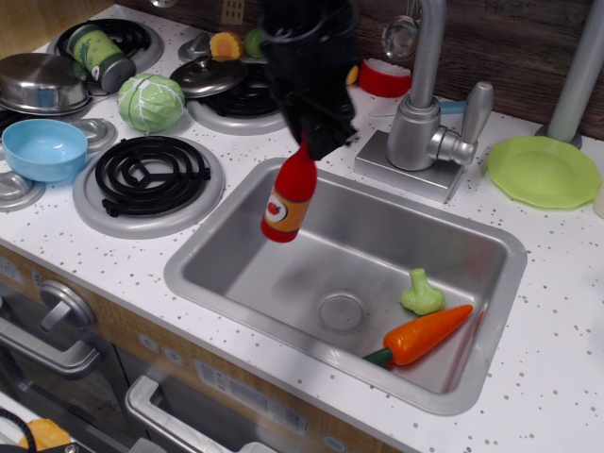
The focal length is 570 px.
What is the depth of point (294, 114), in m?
0.420
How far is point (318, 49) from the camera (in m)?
0.356
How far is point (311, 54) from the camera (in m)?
0.356
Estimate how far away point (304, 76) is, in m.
0.364
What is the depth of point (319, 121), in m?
0.381
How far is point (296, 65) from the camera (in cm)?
35.4
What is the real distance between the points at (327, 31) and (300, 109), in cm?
7.9
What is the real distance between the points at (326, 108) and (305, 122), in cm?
2.9
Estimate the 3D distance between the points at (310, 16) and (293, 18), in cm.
1.6
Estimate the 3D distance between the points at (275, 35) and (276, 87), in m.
0.066
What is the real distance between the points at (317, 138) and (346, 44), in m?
0.064
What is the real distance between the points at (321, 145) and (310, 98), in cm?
4.1
